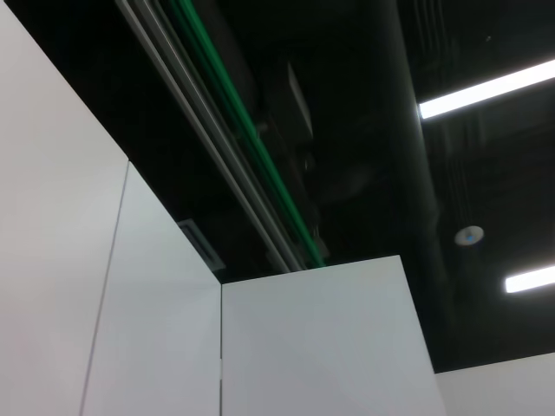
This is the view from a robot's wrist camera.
<question>How far back from the lens is point (x=161, y=248)? Round it. Spell it out.</question>
<answer>ninety-two centimetres</answer>
<question>Point (x=391, y=228) is how far from the camera? Round it. Spell it out.</question>
<answer>three hundred ninety-four centimetres</answer>
<question>What distance separates point (x=327, y=232) from point (x=161, y=248)? Round it. Spell it out.</question>
<answer>three hundred two centimetres</answer>
<question>depth of point (x=179, y=397)
Round it. Spell it out.</question>
<answer>eighty-three centimetres</answer>
<question>Point (x=327, y=232) vs point (x=340, y=155), which is nearer the lens?</question>
<answer>point (x=340, y=155)</answer>
<question>What's the depth of point (x=249, y=112) in this frame? Round it. Spell it out.</question>
<answer>two hundred seventy-one centimetres</answer>
